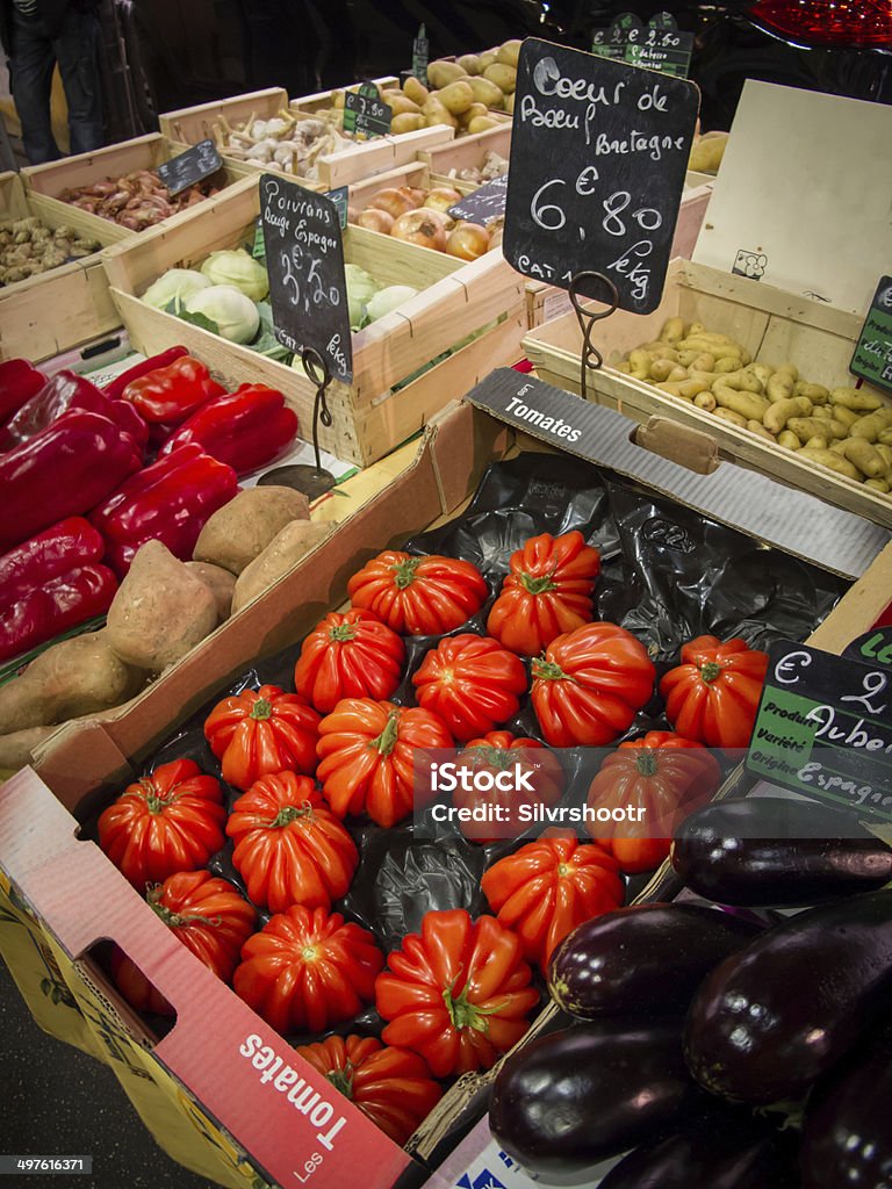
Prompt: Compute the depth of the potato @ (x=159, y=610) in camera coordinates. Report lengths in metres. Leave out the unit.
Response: 0.949

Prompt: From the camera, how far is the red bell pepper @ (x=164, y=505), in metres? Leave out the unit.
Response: 1.106

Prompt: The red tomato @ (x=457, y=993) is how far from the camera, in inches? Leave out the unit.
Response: 28.2

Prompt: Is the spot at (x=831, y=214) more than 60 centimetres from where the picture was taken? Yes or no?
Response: yes

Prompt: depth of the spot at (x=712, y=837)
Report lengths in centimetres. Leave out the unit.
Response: 61.7

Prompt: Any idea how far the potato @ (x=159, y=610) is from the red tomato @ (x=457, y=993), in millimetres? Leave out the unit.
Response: 406

